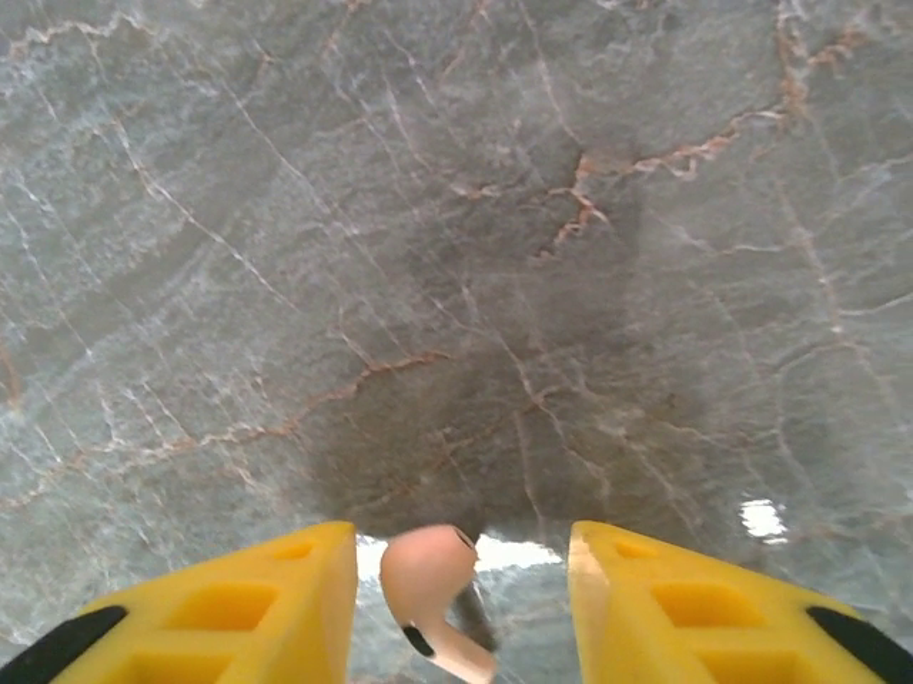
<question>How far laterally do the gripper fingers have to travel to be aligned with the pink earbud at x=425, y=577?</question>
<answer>0.6 cm to the left</answer>
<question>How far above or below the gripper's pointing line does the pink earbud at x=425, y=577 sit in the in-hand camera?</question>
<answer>0.3 cm down</answer>
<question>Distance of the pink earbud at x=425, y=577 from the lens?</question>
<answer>9.2 cm</answer>
